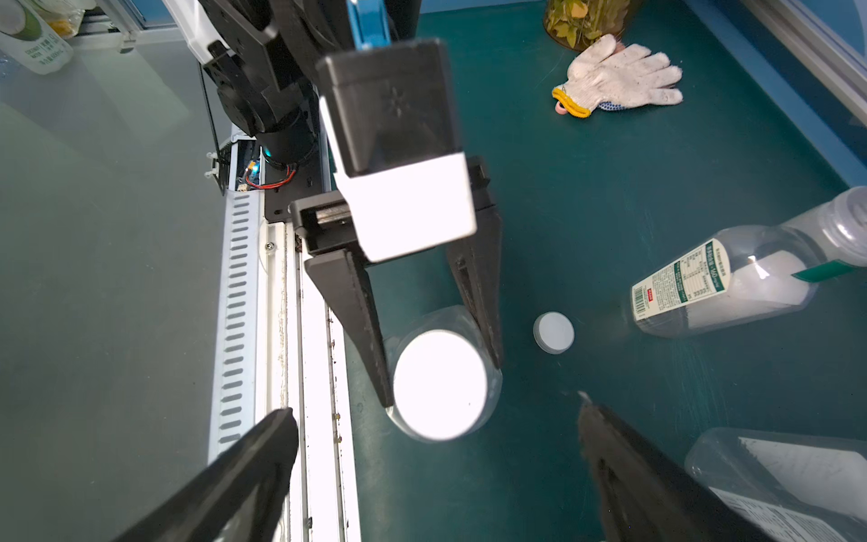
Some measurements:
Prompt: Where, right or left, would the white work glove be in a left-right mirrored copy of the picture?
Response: Left.

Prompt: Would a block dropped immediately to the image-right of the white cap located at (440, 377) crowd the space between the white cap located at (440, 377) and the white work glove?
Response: Yes.

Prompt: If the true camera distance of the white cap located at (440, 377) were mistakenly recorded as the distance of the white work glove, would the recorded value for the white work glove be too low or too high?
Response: Too low.

